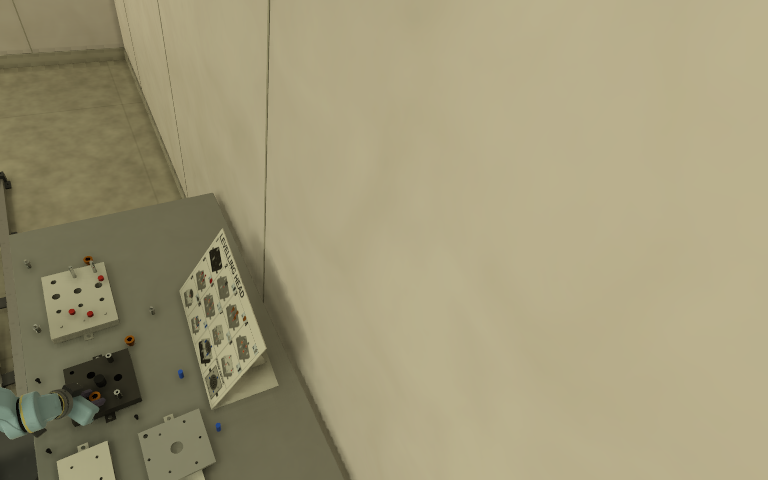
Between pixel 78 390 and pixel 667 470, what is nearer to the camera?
pixel 667 470

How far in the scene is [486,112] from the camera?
1.536 ft

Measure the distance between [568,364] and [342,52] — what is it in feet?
1.718

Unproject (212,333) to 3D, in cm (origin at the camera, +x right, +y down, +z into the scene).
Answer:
(-49.5, 27.0, 133.7)

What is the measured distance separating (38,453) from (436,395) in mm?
1067

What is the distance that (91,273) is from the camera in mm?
1457

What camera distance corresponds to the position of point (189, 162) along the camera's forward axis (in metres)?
2.285

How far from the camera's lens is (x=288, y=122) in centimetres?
95.9

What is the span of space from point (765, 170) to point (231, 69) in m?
1.202

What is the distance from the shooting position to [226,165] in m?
1.578

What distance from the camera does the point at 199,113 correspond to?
1743mm

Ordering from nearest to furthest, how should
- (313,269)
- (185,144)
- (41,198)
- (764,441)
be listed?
1. (764,441)
2. (313,269)
3. (185,144)
4. (41,198)

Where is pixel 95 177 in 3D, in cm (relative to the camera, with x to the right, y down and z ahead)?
(-177.1, -38.4, 284.1)

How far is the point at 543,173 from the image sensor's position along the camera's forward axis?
16.80 inches

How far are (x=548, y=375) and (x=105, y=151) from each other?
3273 millimetres

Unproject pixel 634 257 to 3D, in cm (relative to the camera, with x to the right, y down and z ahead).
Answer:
(20.1, 1.4, 37.1)

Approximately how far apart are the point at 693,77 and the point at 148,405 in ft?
4.596

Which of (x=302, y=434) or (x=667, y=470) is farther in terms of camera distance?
(x=302, y=434)

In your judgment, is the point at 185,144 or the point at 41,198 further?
the point at 41,198

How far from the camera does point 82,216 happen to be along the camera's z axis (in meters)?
2.638

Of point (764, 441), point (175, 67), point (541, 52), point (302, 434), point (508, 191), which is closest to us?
point (764, 441)

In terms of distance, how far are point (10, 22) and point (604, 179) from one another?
4142mm

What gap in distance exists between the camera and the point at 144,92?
3229 millimetres
